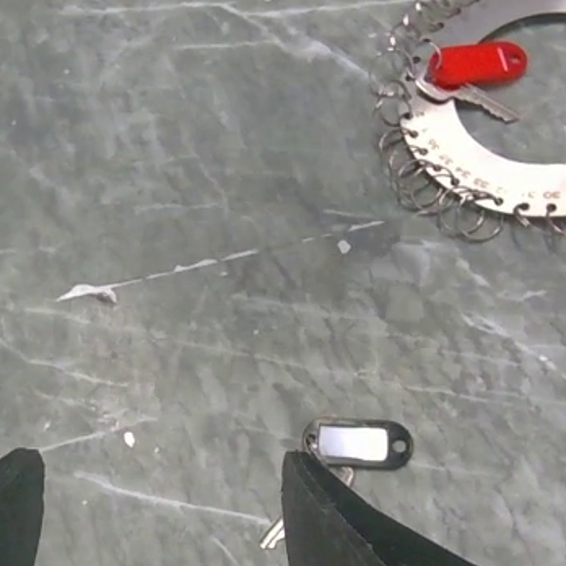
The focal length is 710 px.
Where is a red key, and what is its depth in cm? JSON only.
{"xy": [490, 62], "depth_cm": 35.0}
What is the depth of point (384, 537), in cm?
9.6
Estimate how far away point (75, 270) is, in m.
0.388
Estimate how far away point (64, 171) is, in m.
0.408
